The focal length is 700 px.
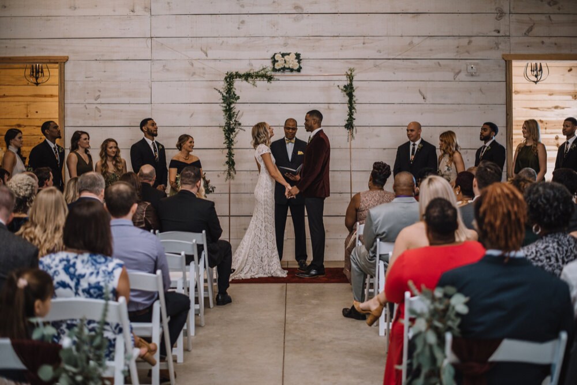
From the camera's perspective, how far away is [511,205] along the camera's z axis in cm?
269

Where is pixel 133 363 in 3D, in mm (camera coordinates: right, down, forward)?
(-704, 779, 3168)

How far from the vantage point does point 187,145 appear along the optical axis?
8.10 meters

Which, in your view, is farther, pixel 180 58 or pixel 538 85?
pixel 538 85

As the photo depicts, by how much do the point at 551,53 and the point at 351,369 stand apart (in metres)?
5.92

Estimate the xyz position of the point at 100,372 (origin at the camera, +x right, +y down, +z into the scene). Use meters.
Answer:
(-0.67, 0.64, 2.47)

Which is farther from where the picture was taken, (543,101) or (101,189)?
(543,101)

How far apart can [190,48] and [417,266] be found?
6.25 meters

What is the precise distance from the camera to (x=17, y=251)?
125 inches

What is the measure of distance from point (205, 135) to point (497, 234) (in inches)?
255

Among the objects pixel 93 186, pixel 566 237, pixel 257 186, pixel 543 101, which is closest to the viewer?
pixel 566 237

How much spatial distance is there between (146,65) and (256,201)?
2502 mm

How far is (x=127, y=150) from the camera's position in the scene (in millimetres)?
8828

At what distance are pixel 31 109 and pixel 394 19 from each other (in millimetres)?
5743

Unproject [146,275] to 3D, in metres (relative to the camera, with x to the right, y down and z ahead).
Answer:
(-0.72, 0.42, 3.52)

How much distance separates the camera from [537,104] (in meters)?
10.7

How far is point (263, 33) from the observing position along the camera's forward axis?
8672 millimetres

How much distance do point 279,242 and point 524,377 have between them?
17.5ft

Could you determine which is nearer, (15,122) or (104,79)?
(104,79)

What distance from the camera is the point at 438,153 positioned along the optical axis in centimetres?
873

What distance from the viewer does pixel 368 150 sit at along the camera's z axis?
8789 millimetres

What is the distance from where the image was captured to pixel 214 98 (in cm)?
874

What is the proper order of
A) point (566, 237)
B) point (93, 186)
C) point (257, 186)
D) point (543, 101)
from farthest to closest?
point (543, 101) → point (257, 186) → point (93, 186) → point (566, 237)
